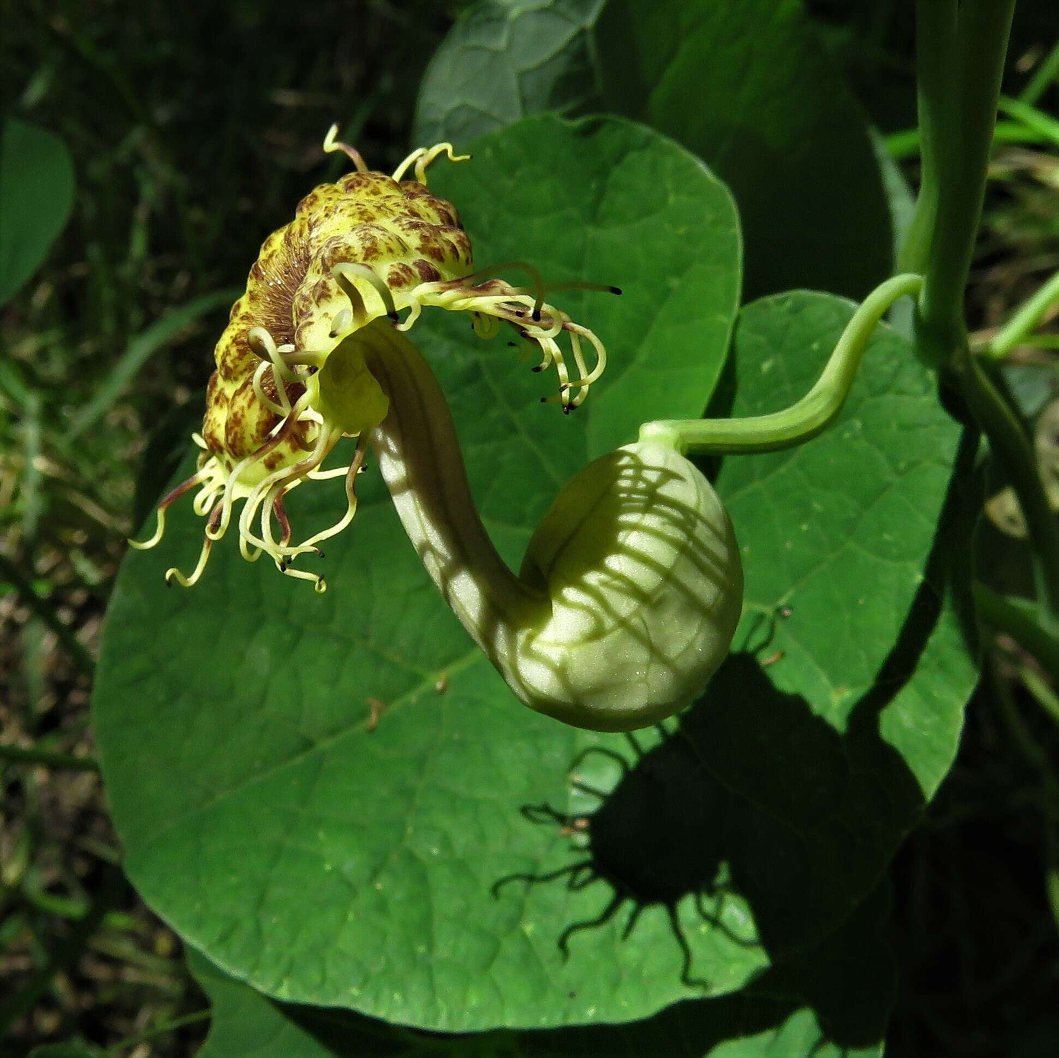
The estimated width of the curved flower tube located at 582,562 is 1.9 cm.
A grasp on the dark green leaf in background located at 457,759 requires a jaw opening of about 6.5 cm.
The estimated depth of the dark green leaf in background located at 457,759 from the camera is 16.5 cm.
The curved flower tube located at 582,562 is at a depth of 12.8 cm.
